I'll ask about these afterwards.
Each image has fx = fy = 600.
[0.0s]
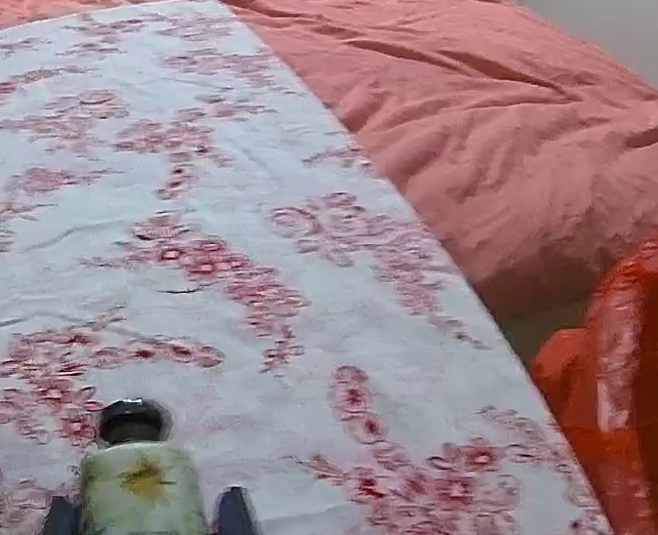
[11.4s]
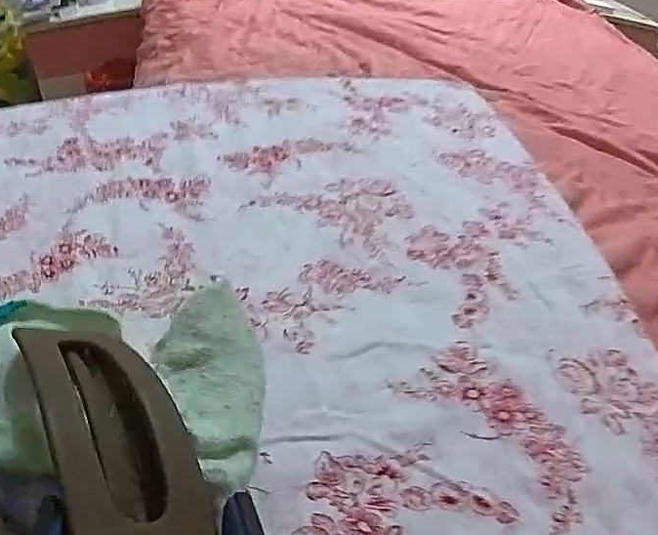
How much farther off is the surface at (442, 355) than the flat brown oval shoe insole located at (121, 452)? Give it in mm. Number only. 80
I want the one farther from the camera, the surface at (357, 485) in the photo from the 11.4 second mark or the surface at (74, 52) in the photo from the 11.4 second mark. surface at (74, 52) in the photo from the 11.4 second mark
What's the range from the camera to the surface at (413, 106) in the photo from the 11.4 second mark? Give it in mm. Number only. 365
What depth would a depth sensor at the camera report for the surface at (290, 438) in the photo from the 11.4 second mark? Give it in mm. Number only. 169
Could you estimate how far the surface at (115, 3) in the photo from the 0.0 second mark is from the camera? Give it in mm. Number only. 1157
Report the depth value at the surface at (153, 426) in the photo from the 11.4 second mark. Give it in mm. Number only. 123
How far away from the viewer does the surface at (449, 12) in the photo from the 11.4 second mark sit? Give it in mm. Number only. 1615
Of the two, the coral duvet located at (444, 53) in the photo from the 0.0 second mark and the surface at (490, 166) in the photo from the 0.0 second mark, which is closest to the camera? surface at (490, 166) in the photo from the 0.0 second mark
